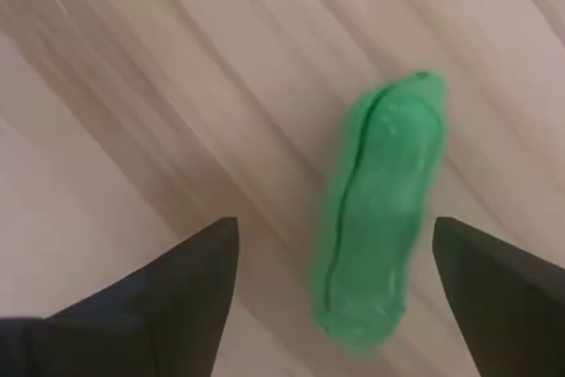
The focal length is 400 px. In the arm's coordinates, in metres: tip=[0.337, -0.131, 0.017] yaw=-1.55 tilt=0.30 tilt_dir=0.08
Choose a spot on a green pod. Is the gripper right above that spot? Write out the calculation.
Green pod: at (379, 211)
Where the gripper would land: (341, 222)
Offset right in the image ≈ 0.011 m
Offset up in the image ≈ 0.004 m
Image right, in the arm's axes = (cos(yaw), sin(yaw)) = (cos(-1.55), sin(-1.55)) = (0.021, -1.000)
Image up, in the arm's axes = (-sin(yaw), cos(yaw)) = (1.000, 0.021)
Move = offset right × image right + offset up × image up = 0.011 × (0.021, -1.000) + 0.004 × (1.000, 0.021) = (0.004, -0.011) m
New position = tip + move = (0.337, -0.131) + (0.004, -0.011) = (0.341, -0.142) m
Distance to move = √(0.004² + (-0.011)²) = 0.012 m
Lined up (within 0.02 m)? 0.012 < 0.02, so yes
